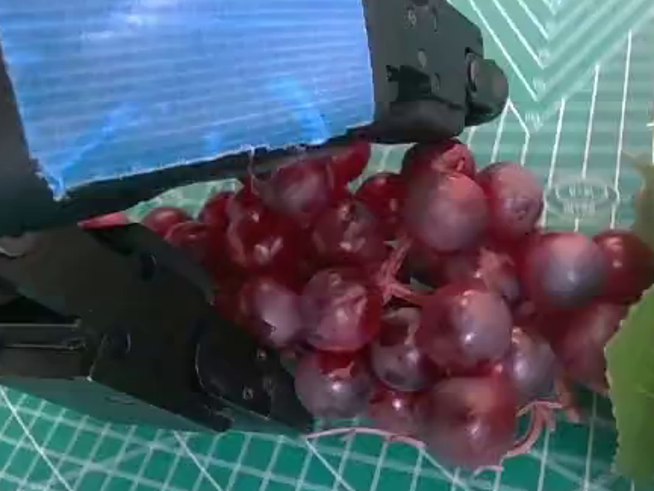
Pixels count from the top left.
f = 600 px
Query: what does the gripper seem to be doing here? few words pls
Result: Grasping a bunch of grapes
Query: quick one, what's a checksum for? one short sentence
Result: It helps detect whether data was changed or corrupted during storage or transfer.
Query: Estimate the distance from the camera to pixel (382, 212). No need to be exact. Write numbers in words.
Result: One hundred twenty-four millimetres.
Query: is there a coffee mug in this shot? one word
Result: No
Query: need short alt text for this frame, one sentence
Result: A black gripper with blue tape closes around a bunch of red grapes on a green cutting mat.
